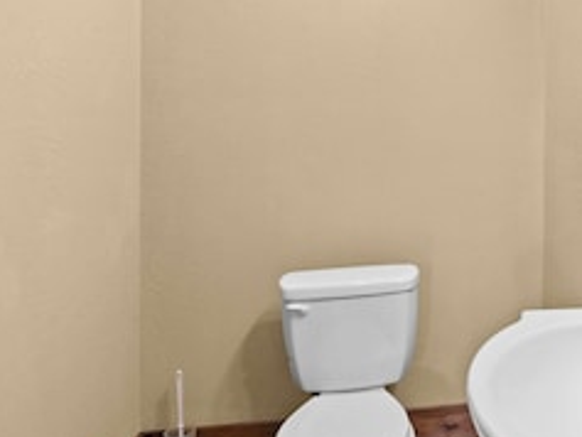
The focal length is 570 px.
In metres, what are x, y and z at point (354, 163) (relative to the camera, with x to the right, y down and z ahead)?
(0.27, -0.23, 2.28)

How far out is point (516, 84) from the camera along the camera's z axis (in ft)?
6.92

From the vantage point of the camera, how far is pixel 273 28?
2.25 meters

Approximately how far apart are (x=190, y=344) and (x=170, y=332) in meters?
0.09

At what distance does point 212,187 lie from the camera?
2.40m

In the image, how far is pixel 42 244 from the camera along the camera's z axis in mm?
1932

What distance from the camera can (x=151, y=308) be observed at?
2.51 metres

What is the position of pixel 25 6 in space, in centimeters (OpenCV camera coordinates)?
(-66, -59, 176)

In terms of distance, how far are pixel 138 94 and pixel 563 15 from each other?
1.62 meters

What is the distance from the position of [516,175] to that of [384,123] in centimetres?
58

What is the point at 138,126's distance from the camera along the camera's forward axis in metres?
2.41

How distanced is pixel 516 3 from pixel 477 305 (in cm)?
125

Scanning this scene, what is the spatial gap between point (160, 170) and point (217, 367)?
2.56 ft

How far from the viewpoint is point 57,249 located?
2.00 m

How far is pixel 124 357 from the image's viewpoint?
2.43 meters

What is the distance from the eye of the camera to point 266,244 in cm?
239

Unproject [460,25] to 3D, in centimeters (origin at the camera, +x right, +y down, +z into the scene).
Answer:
(67, -77, 211)

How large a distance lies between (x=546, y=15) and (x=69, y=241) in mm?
1821
